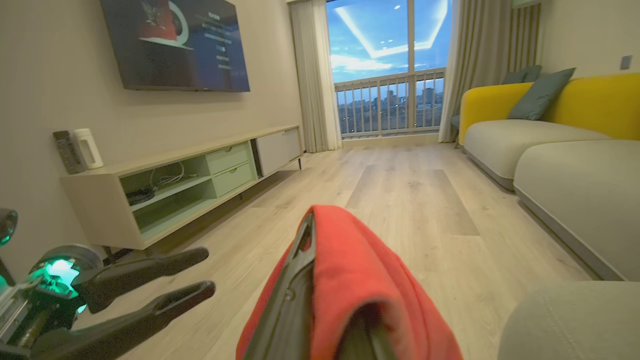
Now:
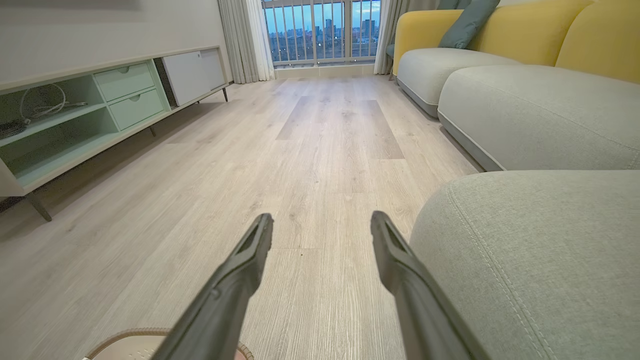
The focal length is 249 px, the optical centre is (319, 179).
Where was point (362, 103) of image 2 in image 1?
[428, 173]
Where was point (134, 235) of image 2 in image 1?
[222, 293]
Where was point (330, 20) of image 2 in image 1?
[394, 97]
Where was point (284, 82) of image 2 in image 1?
[351, 151]
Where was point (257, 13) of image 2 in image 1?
[331, 96]
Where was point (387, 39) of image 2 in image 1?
[452, 111]
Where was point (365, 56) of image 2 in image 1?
[428, 126]
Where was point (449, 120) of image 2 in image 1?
[529, 197]
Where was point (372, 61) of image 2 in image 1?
[436, 130]
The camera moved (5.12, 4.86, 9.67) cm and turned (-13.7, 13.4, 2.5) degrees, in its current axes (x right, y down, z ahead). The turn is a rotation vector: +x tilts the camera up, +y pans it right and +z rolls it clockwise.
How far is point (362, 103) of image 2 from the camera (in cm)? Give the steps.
In image 1: (428, 173)
Lens distortion: small
With the camera's turn undone = (428, 173) rotated by (13.7, -13.4, -2.5) degrees = (365, 111)
Shift in y = 111 - 103 = 8 px, too small to triangulate
Depth: about 224.2 cm
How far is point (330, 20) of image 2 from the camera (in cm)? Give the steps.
In image 1: (394, 97)
Lens distortion: small
With the camera's turn undone = (394, 97) rotated by (13.7, -13.4, -2.5) degrees = (333, 27)
Shift in y = 27 - 20 = 7 px, too small to triangulate
Depth: about 359.5 cm
